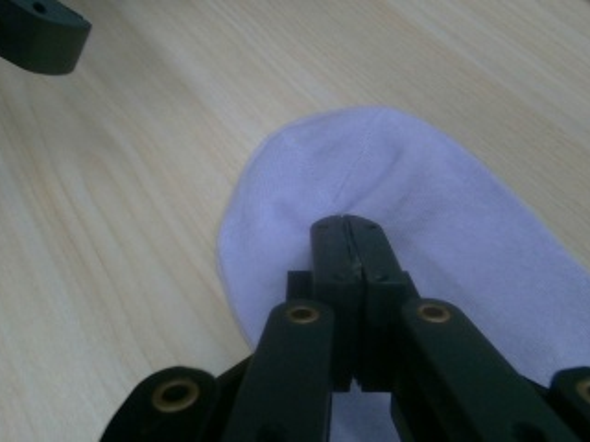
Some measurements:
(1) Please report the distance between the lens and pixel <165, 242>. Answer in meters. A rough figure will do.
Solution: 0.12 meters
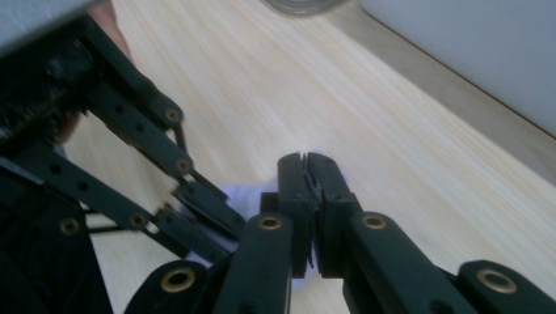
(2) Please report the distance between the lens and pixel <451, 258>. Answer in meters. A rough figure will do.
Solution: 0.15 meters
